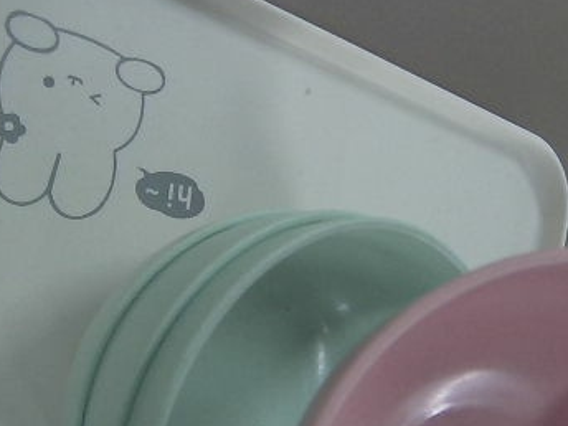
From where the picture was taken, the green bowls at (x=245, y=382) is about 241 mm away.
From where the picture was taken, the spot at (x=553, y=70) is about 402 mm away.
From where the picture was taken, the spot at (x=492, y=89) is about 377 mm away.
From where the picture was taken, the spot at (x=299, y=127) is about 312 mm away.
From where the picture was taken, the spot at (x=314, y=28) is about 309 mm away.
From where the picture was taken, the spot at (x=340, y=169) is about 325 mm away.
